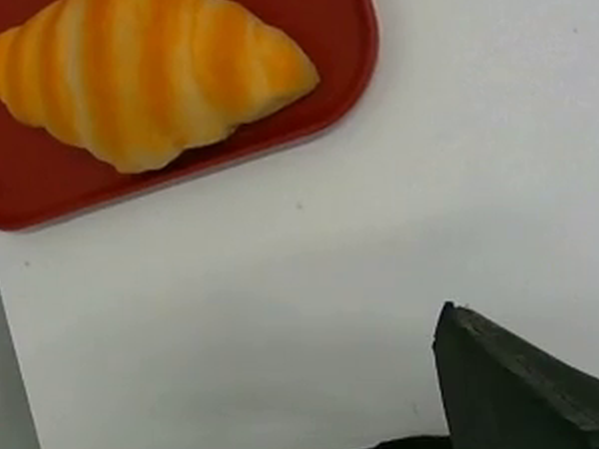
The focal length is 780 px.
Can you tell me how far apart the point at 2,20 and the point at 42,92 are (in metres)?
0.080

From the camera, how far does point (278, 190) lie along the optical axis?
305 mm

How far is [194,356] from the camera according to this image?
0.332 metres

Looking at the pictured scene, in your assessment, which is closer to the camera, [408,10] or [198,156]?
[408,10]

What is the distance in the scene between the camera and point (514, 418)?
110 millimetres

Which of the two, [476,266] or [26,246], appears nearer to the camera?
[476,266]

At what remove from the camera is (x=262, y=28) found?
27.6 cm

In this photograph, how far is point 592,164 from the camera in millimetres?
258

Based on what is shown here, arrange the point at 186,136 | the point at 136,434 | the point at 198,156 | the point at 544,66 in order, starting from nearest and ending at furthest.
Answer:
the point at 544,66 → the point at 186,136 → the point at 198,156 → the point at 136,434

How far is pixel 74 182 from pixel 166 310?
0.232ft

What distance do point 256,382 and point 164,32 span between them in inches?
5.69

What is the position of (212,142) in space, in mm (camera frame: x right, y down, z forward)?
(-33, -31, 295)

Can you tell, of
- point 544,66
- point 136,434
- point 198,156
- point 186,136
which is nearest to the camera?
point 544,66

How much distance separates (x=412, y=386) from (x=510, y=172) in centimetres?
8.7

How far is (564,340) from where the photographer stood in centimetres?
27.0

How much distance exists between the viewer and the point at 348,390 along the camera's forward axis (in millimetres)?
305

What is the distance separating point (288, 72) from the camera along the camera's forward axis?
27.6 centimetres

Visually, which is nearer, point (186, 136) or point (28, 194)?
point (186, 136)

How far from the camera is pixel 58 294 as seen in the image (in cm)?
35.9

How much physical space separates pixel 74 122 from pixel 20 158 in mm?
80

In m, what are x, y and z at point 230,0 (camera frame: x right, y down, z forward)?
(-0.027, -0.086, 0.298)

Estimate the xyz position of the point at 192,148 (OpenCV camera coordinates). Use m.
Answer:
(-0.043, -0.031, 0.314)

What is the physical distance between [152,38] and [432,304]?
0.449 feet
